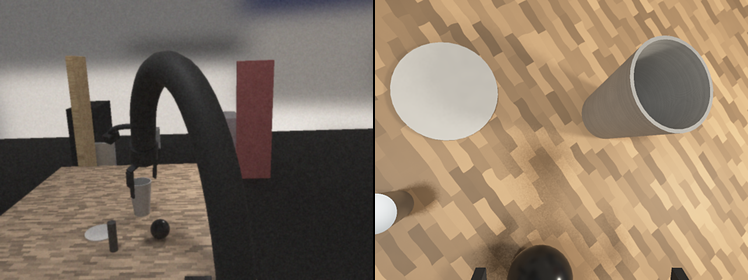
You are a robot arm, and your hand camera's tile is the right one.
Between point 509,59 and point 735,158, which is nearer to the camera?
point 509,59

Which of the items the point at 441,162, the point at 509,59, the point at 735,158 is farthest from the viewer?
the point at 735,158

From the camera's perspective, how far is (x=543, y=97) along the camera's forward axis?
0.315 m

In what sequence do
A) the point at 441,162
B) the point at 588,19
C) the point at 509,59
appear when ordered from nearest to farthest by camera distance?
the point at 441,162 → the point at 509,59 → the point at 588,19

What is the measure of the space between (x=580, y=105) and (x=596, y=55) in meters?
0.063

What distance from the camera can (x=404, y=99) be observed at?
0.267m

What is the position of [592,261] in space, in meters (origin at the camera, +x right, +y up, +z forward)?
(0.032, -0.123, 0.309)

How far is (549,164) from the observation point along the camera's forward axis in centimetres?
30.7

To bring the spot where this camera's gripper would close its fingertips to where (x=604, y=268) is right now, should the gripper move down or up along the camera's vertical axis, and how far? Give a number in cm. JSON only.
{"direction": "down", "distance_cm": 6.7}

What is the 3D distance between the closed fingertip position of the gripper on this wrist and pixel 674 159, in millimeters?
251

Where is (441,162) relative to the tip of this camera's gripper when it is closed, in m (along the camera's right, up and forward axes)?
(-0.116, 0.045, 0.130)

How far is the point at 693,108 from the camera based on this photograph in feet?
0.817

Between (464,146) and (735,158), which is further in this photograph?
(735,158)

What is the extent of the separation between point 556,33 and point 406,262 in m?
0.262

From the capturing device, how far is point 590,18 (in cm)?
34.6

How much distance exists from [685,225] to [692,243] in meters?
0.022

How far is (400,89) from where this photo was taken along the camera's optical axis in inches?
10.51

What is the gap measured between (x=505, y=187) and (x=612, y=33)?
213mm

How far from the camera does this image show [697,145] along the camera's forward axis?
37.3cm

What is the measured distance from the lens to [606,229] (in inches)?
12.54

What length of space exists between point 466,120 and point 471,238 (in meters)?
0.108

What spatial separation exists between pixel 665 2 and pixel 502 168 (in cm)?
29.1

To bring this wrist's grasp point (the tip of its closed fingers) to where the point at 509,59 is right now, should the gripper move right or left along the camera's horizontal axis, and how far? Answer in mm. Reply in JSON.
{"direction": "left", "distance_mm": 61}

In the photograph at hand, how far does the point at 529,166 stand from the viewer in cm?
30.0

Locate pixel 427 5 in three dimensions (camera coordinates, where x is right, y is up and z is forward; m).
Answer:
(-0.127, 0.128, 0.288)

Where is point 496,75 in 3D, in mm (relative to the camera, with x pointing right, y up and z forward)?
(-65, 64, 301)

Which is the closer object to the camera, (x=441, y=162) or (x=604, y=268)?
(x=441, y=162)
